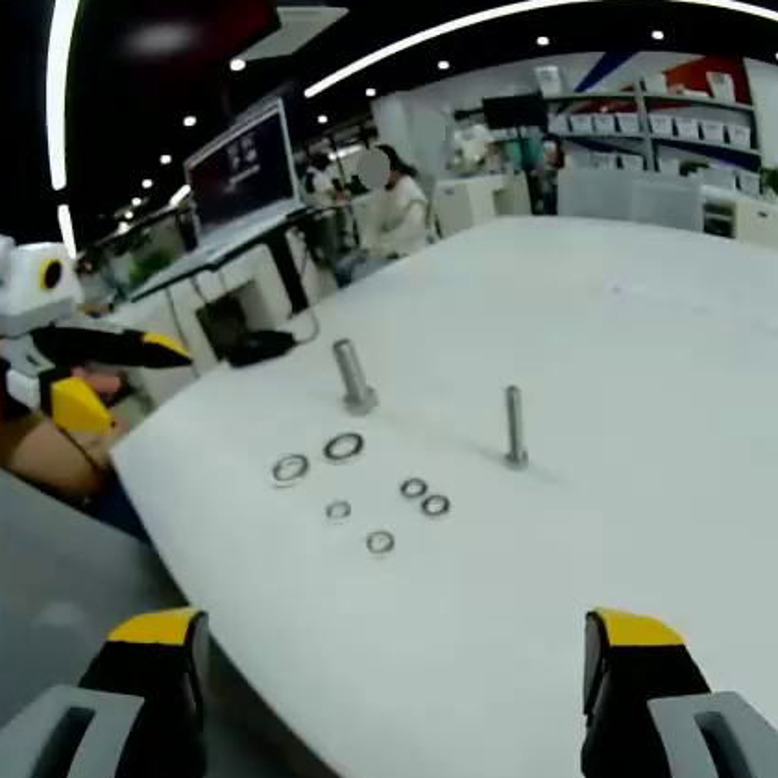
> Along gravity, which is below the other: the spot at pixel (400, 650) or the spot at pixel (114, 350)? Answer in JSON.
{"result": "spot at pixel (400, 650)"}
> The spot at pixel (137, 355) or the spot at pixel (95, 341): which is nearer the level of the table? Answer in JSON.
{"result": "spot at pixel (137, 355)"}
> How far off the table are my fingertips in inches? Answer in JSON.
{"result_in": 2.8}
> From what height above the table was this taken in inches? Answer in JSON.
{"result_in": 7.7}
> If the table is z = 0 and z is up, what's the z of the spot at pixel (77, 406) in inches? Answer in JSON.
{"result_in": 5.9}
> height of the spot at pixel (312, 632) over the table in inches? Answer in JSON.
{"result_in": 0.0}
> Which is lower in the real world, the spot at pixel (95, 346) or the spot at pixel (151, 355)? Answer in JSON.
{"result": "spot at pixel (151, 355)"}
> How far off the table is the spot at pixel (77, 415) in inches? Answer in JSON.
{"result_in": 5.7}
